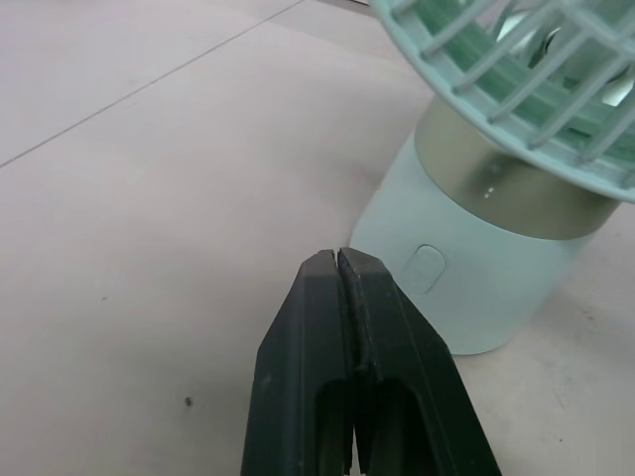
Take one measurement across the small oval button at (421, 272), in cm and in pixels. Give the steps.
Actual size: about 1.1 cm
Edge pixels: (408, 263), (435, 282)
Size in pixels = sqrt((435 - 408)^2 + (282 - 263)^2) = 33 px
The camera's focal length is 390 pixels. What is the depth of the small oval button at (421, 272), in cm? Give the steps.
Distance = focal length * actual size / size in pixels = 390 * 1.1 / 33 = 13.0 cm
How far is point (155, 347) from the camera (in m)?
0.131
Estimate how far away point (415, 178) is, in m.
0.130
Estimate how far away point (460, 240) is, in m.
0.122
